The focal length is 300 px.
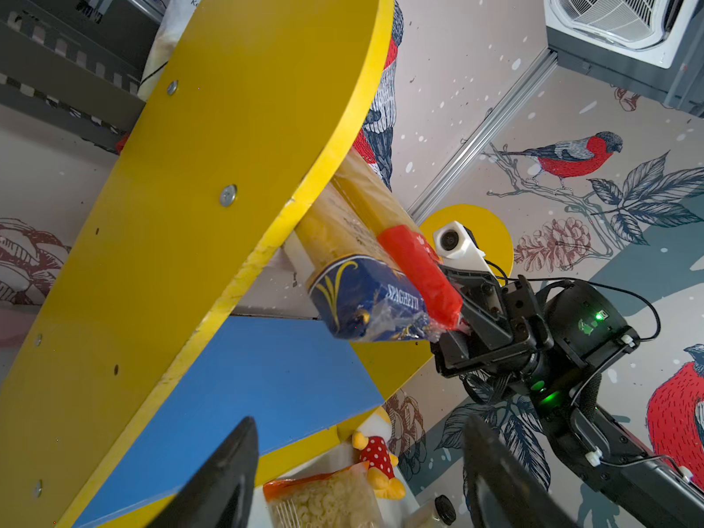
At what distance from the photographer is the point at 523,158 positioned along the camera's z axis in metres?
0.736

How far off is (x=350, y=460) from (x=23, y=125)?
0.716 m

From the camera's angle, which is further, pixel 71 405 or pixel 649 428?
pixel 649 428

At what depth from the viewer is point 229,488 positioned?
0.075m

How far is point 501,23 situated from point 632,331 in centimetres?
63.6

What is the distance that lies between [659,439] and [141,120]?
885 mm

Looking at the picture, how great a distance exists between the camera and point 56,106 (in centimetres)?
23.6

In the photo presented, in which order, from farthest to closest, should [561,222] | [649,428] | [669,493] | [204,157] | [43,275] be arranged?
[561,222] → [649,428] → [43,275] → [669,493] → [204,157]

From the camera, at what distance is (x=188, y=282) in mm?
160

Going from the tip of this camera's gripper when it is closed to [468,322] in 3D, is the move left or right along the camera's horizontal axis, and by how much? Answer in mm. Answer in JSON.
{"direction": "right", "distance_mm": 91}

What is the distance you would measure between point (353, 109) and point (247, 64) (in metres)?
0.088

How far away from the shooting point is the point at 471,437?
0.285ft

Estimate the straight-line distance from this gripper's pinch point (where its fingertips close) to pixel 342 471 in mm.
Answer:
517

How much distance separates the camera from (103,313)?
217 mm

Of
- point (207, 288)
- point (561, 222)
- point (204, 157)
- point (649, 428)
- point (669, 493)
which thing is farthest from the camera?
point (561, 222)

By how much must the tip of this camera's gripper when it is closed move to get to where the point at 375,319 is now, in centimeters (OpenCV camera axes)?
(0.9, -2.8, 2.7)

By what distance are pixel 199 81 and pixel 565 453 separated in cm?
42.0

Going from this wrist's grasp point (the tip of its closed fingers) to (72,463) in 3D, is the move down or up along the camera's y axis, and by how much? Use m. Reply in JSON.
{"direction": "down", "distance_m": 0.074}

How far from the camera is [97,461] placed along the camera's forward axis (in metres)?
0.183

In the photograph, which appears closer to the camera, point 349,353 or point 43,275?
point 43,275

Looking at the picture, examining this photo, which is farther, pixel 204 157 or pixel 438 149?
pixel 438 149

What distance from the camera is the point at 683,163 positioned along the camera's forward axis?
0.558 m

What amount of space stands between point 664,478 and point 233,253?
397 millimetres

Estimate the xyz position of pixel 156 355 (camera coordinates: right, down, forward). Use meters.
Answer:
(-0.106, 0.046, 0.165)

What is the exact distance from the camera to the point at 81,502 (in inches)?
7.83

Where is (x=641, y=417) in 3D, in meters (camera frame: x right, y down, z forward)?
(0.543, 0.268, 0.549)

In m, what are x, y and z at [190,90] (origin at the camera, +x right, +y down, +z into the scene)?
(-0.110, -0.110, 0.202)
